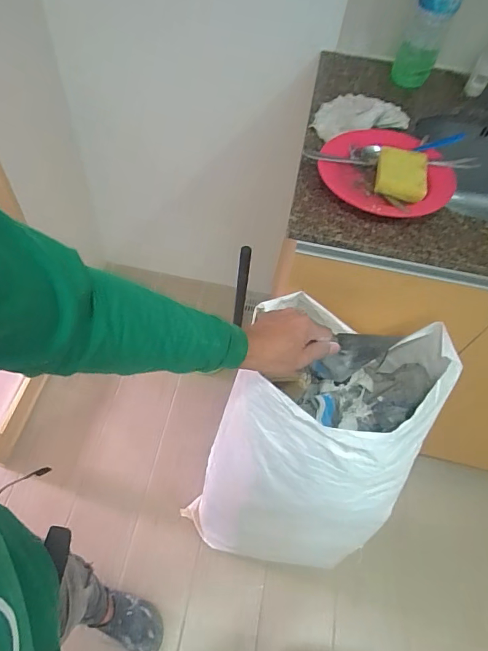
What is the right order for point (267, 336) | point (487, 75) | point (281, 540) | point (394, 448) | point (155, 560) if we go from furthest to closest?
1. point (155, 560)
2. point (281, 540)
3. point (487, 75)
4. point (394, 448)
5. point (267, 336)

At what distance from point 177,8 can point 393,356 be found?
1.036 meters

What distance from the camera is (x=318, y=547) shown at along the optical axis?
0.942 m

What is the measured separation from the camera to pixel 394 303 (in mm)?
771

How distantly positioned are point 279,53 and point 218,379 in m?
0.956

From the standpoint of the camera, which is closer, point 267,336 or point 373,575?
point 267,336

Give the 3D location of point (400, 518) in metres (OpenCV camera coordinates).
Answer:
(0.465, 0.586, 1.286)

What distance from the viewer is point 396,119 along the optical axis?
81.1 cm

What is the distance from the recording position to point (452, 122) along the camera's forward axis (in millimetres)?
893

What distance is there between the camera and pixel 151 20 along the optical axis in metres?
1.196

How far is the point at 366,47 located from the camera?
3.304ft

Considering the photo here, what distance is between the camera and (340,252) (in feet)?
2.350

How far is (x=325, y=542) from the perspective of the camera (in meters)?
0.895

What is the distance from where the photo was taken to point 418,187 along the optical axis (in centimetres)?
67.8

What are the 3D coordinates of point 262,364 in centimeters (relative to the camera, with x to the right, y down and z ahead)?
(2.1, 5.0, 52.8)

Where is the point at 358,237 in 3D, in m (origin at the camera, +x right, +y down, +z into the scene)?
(0.171, -0.132, 0.666)

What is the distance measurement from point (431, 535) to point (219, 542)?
0.640 metres

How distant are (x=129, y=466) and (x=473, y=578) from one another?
3.475 feet

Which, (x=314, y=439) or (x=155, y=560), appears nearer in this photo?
(x=314, y=439)

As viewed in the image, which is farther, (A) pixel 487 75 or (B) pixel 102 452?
(B) pixel 102 452

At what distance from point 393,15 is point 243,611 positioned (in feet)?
4.668

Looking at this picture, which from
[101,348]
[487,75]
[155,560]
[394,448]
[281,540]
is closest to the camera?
[101,348]

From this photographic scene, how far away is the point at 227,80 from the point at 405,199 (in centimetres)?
72.6
